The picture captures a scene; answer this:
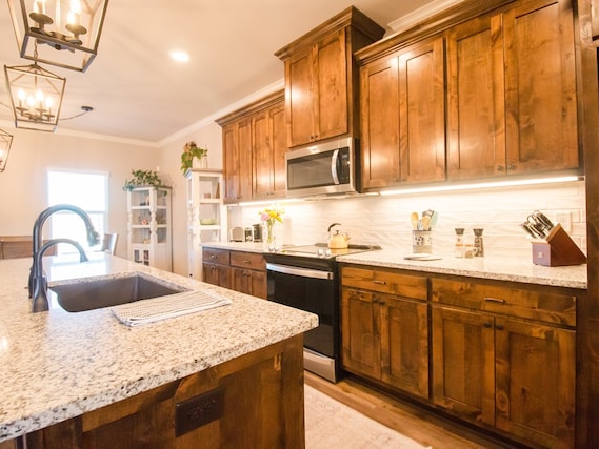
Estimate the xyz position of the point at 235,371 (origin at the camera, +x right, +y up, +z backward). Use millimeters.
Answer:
(-151, -344, -731)

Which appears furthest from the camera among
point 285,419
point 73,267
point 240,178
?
point 240,178

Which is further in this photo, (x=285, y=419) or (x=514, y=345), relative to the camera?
(x=514, y=345)

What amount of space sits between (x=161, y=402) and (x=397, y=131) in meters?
2.24

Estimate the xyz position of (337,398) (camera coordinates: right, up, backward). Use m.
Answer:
(0.26, -1.19, -2.16)

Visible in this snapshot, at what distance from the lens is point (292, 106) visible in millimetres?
2975

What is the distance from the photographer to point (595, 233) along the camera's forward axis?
119 cm

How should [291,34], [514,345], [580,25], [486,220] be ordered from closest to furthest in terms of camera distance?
[580,25] → [514,345] → [486,220] → [291,34]

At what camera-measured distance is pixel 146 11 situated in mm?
2320

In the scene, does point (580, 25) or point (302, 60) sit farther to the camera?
point (302, 60)

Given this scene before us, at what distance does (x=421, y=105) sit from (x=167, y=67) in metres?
2.51

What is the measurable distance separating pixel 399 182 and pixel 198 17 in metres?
2.00

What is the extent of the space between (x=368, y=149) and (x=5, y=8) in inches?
114

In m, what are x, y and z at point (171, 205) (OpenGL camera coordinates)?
(-2.35, 0.35, -5.67)

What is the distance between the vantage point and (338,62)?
2.57m

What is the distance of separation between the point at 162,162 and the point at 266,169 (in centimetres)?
344

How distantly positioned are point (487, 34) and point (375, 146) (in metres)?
0.95

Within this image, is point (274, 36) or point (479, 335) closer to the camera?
point (479, 335)

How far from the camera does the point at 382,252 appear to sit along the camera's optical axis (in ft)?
8.28

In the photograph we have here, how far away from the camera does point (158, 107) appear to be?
4272 mm

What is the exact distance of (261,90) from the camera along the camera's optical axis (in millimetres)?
3835

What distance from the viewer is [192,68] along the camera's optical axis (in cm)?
321

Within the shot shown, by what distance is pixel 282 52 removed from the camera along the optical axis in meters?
2.91
